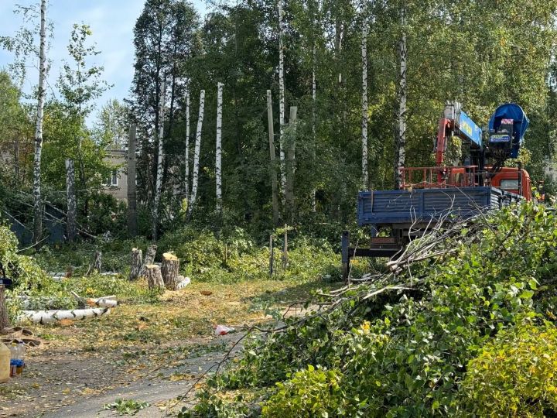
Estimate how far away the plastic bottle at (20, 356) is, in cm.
834.4
